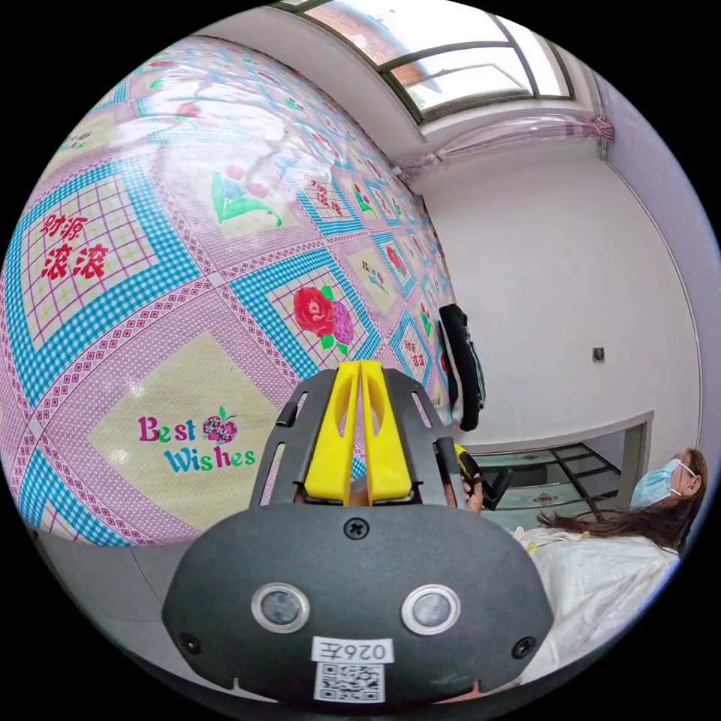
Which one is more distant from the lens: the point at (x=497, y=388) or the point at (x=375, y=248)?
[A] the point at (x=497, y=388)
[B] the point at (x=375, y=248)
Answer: [A] the point at (x=497, y=388)
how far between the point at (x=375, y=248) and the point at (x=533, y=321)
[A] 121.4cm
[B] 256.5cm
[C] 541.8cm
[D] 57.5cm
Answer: [A] 121.4cm
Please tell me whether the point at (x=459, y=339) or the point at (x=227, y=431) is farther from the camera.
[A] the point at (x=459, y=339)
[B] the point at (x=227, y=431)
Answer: [A] the point at (x=459, y=339)
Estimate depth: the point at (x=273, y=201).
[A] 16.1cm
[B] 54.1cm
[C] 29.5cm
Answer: [C] 29.5cm
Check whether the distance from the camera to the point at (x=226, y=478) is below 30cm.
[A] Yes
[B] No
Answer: [A] Yes
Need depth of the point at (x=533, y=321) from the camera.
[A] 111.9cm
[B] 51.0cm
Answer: [A] 111.9cm
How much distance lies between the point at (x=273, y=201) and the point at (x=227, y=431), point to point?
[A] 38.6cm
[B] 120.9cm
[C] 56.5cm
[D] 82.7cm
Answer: [A] 38.6cm
